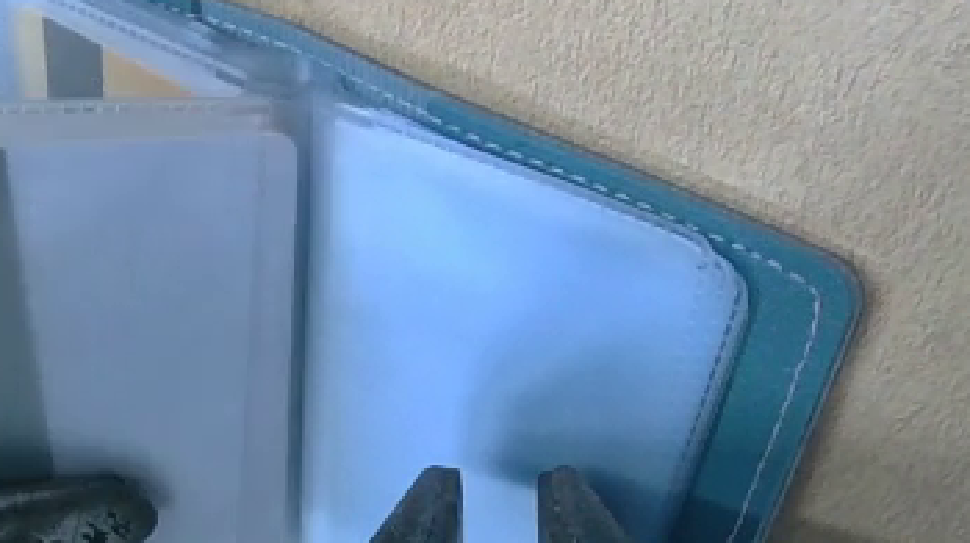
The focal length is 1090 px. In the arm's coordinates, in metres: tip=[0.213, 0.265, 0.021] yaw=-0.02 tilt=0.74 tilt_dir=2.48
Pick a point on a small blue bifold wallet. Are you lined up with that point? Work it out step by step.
Small blue bifold wallet: at (209, 259)
Where the gripper would land if lowered straight down: (529, 466)
Gap right in the image ~ -0.043 m
Gap up in the image ~ 0.027 m
Image right, in the arm's axes = (cos(yaw), sin(yaw)) = (cos(-0.02), sin(-0.02)) = (1.000, -0.020)
Image up, in the arm's axes = (-sin(yaw), cos(yaw)) = (0.020, 1.000)
Move = gap right * image right + gap up * image up = -0.043 * (1.000, -0.020) + 0.027 * (0.020, 1.000) = (-0.042, 0.028) m
Target = tip + move = (0.213, 0.265) + (-0.042, 0.028) = (0.171, 0.293) m
Distance to move = sqrt((-0.042)**2 + 0.028**2) = 0.050 m
Lined up (within 0.02 m)? 0.050 >= 0.02, so no
